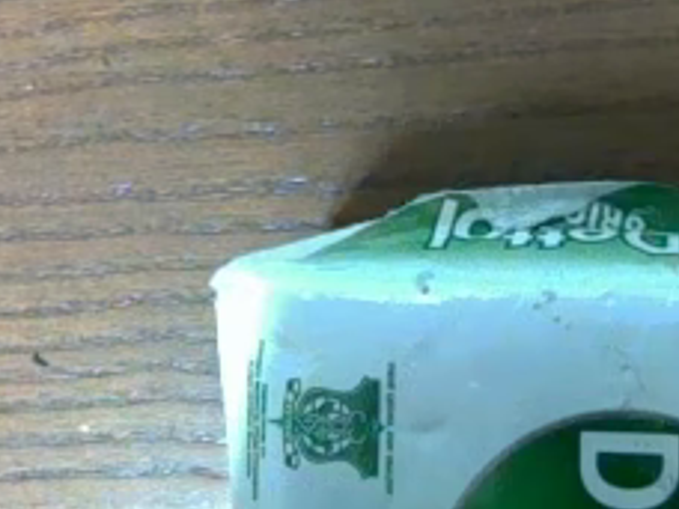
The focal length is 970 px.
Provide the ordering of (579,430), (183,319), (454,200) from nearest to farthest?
(579,430) < (454,200) < (183,319)

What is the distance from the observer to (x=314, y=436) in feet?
0.22

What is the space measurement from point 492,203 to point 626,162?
0.069ft

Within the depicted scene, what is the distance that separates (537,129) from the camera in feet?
0.32

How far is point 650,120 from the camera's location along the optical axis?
9.4 centimetres

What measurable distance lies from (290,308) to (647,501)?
28 mm

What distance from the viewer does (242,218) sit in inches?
4.23

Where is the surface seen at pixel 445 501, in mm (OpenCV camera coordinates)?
(7, 17, 66)

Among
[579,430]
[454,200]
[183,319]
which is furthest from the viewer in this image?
[183,319]

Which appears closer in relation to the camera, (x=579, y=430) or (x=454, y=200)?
(x=579, y=430)

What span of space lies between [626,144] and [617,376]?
0.04 metres

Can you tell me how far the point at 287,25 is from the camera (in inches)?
4.13

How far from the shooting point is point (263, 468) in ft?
0.23

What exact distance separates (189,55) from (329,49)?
1.5cm

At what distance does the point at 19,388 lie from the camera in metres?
0.12

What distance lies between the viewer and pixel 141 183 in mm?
111

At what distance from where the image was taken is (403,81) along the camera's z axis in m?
0.10

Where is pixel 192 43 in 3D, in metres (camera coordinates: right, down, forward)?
(-0.015, -0.022, 0.108)

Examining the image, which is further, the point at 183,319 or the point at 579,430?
the point at 183,319

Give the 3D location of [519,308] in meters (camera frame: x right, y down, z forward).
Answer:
(0.012, 0.004, 0.063)
